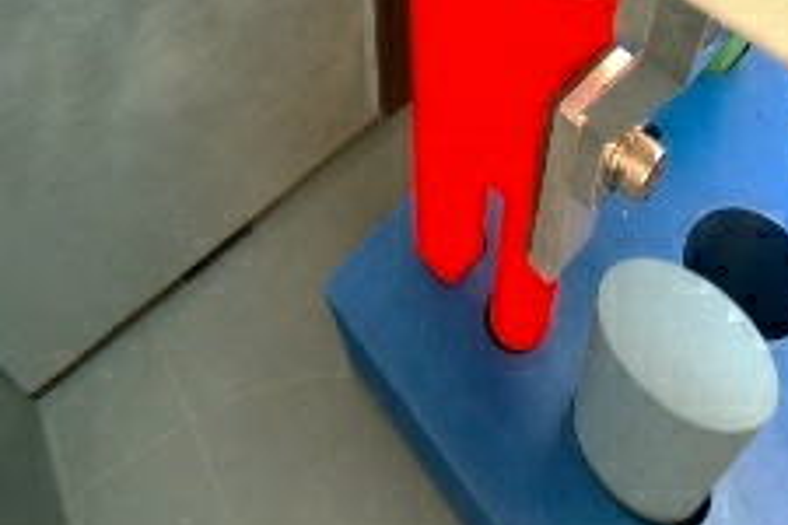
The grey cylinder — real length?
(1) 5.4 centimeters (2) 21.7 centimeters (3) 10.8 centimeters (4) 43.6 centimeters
(1)
